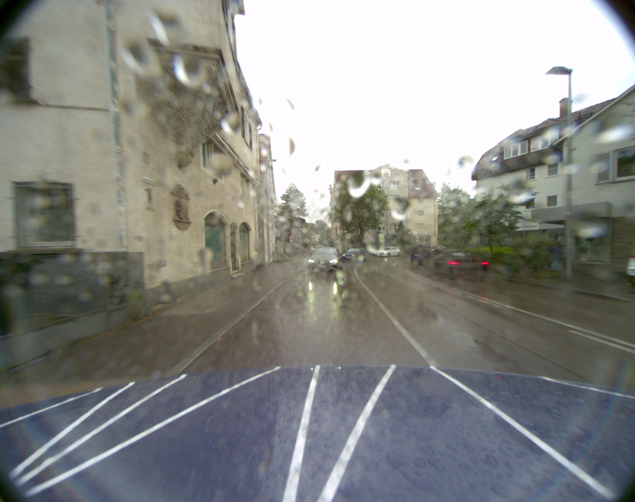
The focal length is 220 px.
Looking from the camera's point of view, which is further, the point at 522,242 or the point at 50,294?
the point at 522,242

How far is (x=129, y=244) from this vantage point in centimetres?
456

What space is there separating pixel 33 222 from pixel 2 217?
0.40 m

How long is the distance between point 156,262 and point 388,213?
42271mm

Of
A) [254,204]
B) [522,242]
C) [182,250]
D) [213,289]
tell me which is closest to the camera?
[182,250]

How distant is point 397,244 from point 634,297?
3245cm

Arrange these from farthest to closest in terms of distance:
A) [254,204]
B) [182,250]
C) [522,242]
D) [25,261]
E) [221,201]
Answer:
[254,204], [522,242], [221,201], [182,250], [25,261]

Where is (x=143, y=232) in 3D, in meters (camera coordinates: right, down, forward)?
(-3.71, -0.45, 4.73)

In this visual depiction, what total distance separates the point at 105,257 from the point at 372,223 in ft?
115

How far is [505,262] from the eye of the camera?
34.7ft

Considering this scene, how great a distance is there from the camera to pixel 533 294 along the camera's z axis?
9.23 m

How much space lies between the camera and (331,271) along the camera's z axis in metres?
13.8

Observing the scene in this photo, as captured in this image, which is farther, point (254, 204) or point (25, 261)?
point (254, 204)

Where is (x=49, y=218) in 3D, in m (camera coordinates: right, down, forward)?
(-5.57, -0.73, 4.61)

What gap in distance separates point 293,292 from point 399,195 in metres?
40.4

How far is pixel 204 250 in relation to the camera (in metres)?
7.50

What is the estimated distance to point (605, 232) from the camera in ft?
36.1

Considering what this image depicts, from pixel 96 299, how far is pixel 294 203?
2070 inches

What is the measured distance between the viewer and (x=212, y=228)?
8318 mm

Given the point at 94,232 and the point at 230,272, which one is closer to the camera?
the point at 94,232

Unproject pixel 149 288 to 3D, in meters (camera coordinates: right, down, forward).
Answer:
(-3.69, 0.75, 4.85)

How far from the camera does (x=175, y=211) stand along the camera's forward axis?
5.81 meters

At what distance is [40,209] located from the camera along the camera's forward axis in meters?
4.19
